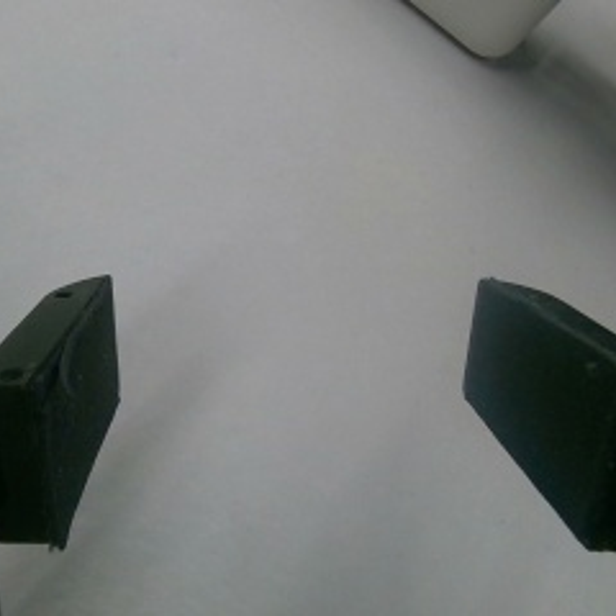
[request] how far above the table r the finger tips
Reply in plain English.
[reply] The tool tip's height over the table is 5.5cm.
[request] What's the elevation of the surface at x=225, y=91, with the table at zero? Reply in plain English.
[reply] Measured up from the table, the surface at x=225, y=91 is at 0.0cm.
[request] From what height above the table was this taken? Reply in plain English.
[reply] The camera is 14.8cm above the table.
